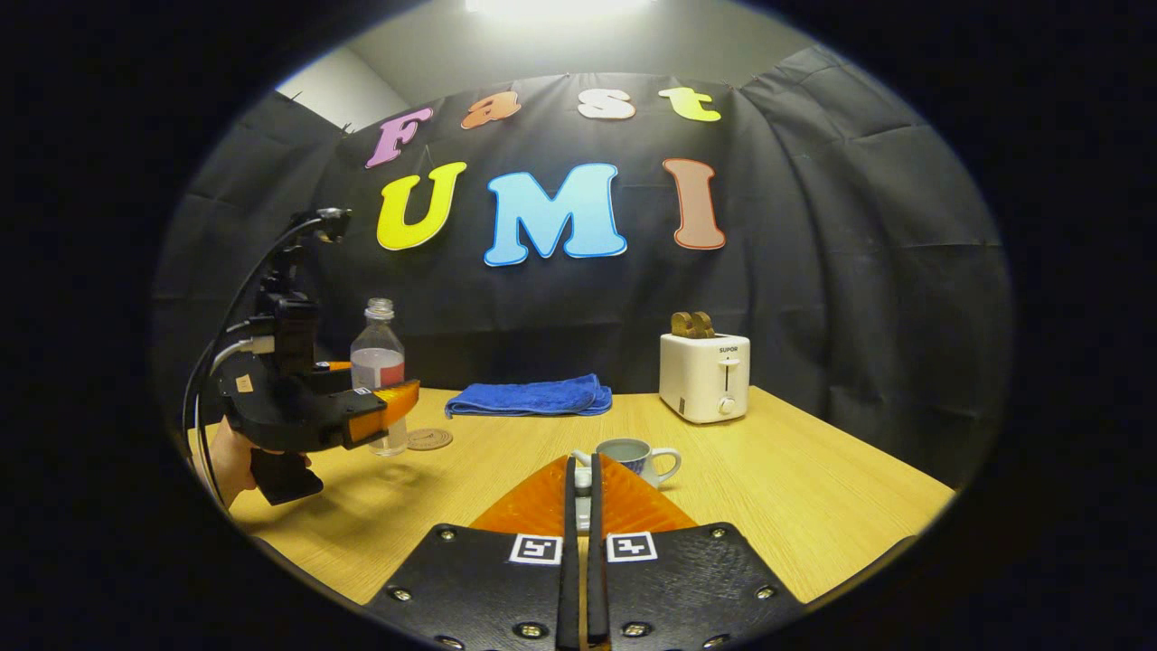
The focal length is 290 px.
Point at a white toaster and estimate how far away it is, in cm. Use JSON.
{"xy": [704, 376], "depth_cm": 45.0}
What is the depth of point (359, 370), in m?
0.23
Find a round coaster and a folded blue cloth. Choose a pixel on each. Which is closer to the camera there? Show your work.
Round coaster: at (428, 439), depth ≈ 40.3 cm
Folded blue cloth: at (531, 397), depth ≈ 59.4 cm
Compare the depths: 40.3 < 59.4
Closer to the camera: round coaster
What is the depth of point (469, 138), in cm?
66.5
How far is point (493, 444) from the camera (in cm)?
41.8
